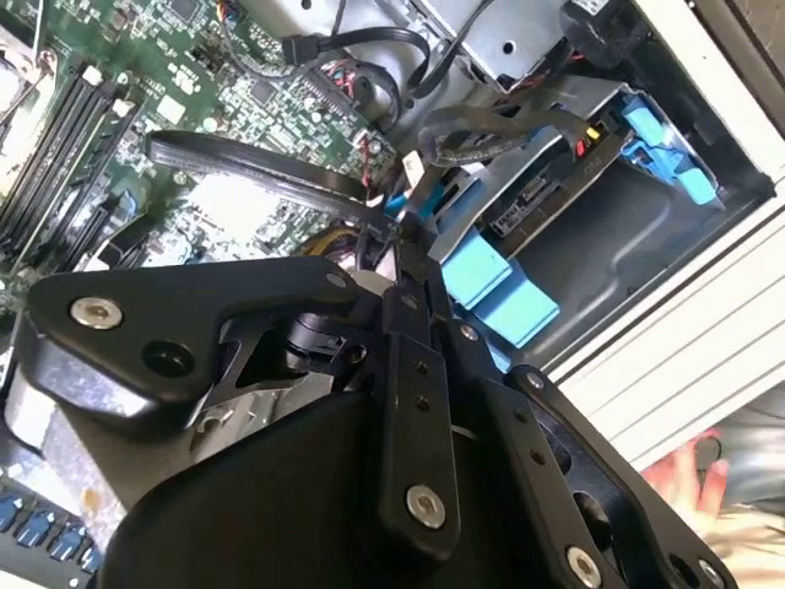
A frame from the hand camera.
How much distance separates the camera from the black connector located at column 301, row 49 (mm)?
258mm
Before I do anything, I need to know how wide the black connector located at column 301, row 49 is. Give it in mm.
19mm
